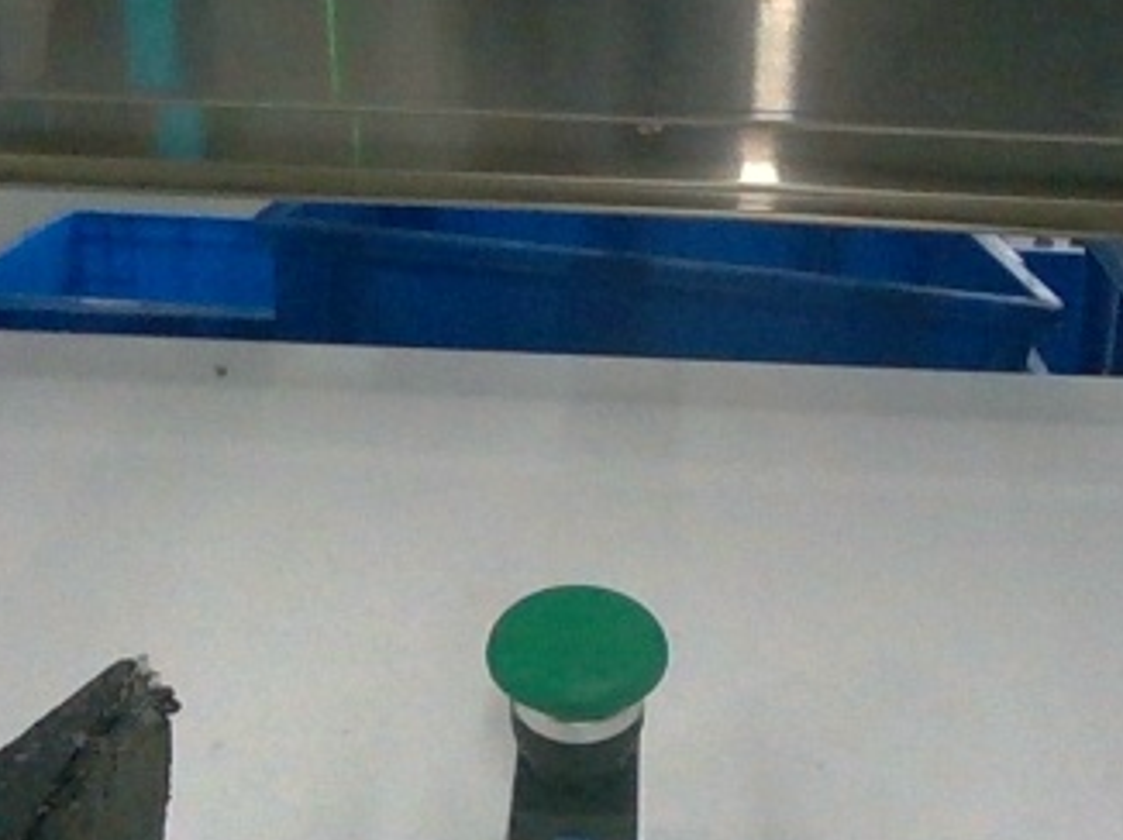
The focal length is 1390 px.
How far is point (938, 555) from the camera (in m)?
0.440
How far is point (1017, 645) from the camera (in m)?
0.403
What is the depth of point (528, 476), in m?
0.467
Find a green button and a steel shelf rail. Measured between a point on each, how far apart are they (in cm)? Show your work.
Green button: at (573, 652), depth: about 29.0 cm
Steel shelf rail: at (1093, 74), depth: about 44.2 cm
Difference in the image plane: about 22.7 cm
Depth difference = 44.2 - 29.0 = 15.2 cm
Distance = sqrt(difference in the image plane^2 + depth difference^2) = sqrt(22.7^2 + 15.2^2) = 27.3 cm
